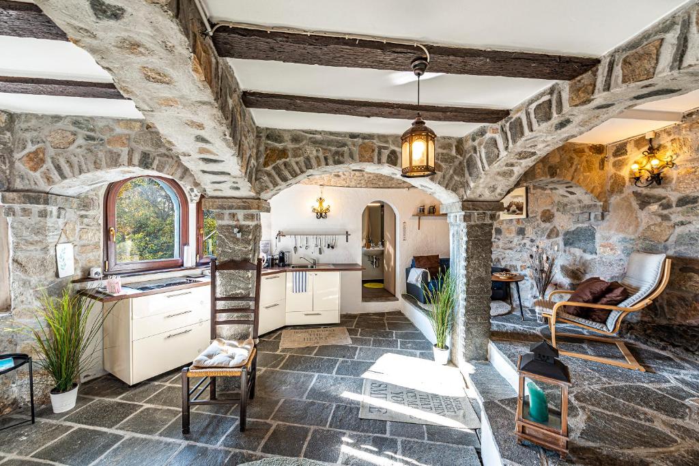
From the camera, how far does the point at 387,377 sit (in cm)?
283

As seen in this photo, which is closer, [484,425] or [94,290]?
[484,425]

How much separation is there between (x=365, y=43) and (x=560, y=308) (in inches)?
132

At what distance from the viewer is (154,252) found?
11.4ft

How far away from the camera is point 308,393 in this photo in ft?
8.41

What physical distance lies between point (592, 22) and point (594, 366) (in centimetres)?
269

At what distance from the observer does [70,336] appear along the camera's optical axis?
7.88 feet

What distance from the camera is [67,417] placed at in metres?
2.28

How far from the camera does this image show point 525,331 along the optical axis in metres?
3.41

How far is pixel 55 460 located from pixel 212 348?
106 centimetres

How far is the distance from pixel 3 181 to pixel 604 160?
19.7 ft

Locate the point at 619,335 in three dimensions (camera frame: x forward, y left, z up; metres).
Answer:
(3.19, -2.97, -1.12)

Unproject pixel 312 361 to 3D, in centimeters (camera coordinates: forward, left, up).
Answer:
(313, 40, -139)

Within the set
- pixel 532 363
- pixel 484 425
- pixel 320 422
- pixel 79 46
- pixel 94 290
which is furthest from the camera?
pixel 94 290

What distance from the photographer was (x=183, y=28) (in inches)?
38.2

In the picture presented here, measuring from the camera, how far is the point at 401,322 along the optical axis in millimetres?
4438

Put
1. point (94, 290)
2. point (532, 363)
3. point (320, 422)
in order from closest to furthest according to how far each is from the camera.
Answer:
point (532, 363)
point (320, 422)
point (94, 290)

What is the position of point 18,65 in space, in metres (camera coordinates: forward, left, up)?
(1.64, 1.87, 0.95)

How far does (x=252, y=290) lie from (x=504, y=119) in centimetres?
254

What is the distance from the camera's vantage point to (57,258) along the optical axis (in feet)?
8.27

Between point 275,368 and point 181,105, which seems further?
point 275,368

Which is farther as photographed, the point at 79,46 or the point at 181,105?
the point at 181,105

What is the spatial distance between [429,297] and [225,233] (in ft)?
8.97
